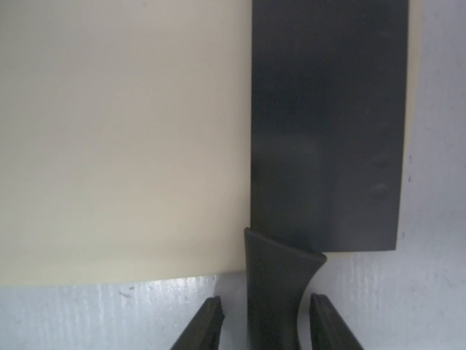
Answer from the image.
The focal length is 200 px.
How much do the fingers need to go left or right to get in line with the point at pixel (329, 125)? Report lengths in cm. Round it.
right: 3 centimetres
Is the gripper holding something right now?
Yes, it seems so
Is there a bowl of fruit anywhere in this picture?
No, there is no bowl of fruit in view.
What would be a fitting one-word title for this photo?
Grip
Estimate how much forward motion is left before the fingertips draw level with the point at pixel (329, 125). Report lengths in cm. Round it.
~3 centimetres
